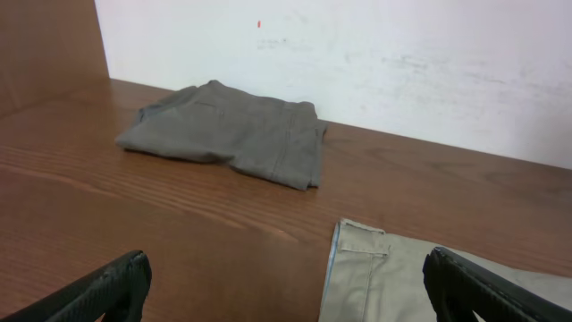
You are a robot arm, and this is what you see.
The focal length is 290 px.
I want to point straight at the khaki cloth at x=374, y=287. In my camera view, up or down?
Down
Moving forward 0.051 m along where it's aimed, does the hand stay short of the khaki cloth at x=374, y=287?
Yep
Left/right offset of the khaki cloth at x=374, y=287 with respect to the end effector?
Right 0.078 m
